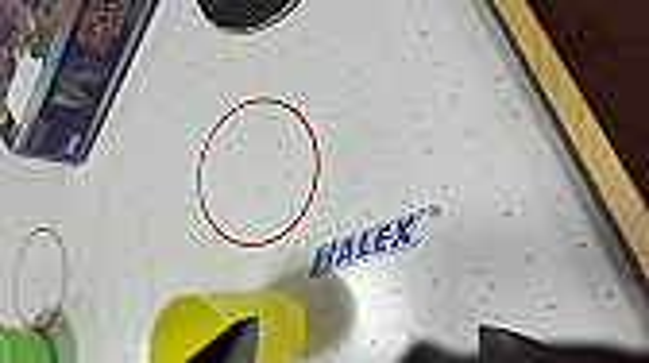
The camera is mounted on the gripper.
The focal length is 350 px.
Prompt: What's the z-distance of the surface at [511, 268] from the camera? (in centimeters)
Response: Somewhere near 19.5 centimeters.

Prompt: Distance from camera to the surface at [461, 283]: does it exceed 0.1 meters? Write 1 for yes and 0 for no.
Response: 1

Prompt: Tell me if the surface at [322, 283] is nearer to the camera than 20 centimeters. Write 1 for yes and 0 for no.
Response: 0

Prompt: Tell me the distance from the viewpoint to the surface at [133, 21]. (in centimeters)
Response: About 38.5 centimeters.

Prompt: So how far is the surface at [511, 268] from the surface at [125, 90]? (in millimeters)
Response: Roughly 423 millimeters in a straight line.

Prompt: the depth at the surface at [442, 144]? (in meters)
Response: Estimated at 0.223 meters.

